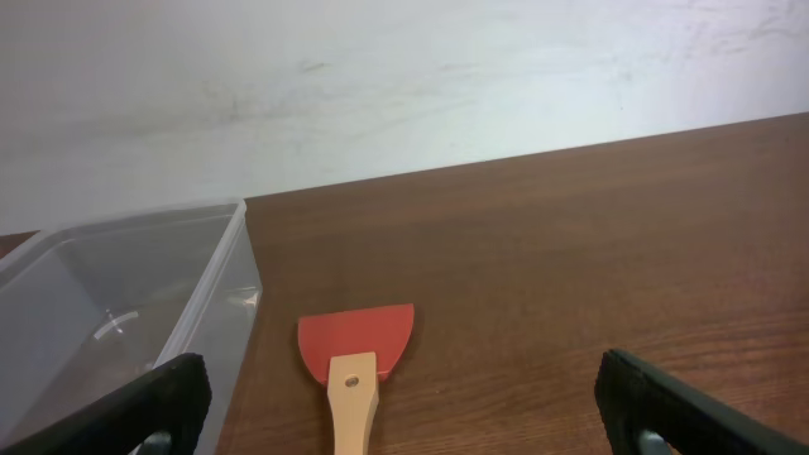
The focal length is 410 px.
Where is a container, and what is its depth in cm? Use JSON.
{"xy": [130, 290], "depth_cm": 40.6}
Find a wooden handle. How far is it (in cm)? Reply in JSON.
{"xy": [352, 368], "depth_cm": 29.9}
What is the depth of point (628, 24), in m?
0.58
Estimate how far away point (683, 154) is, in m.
0.59
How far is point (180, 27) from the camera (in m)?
0.52
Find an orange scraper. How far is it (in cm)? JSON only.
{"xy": [352, 341], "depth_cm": 32.4}
